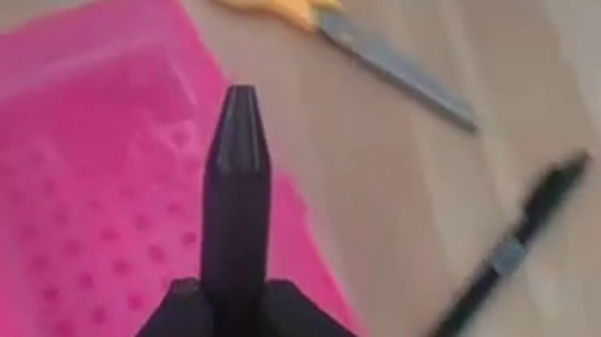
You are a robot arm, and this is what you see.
The spot at pixel (273, 113) and the black pen @ (232, 206) are 268 millimetres apart.
The spot at pixel (435, 115) and the spot at pixel (550, 294) are 101 millimetres apart.
The spot at pixel (68, 178) and the spot at pixel (485, 55) are 227 millimetres apart.
The spot at pixel (413, 201) and the spot at pixel (42, 100) are 187 millimetres apart.
Depth comparison of the spot at pixel (68, 178) and the black pen @ (232, 206): the farther is the spot at pixel (68, 178).
Relative to the camera, the spot at pixel (413, 201) sits at a depth of 347 millimetres.
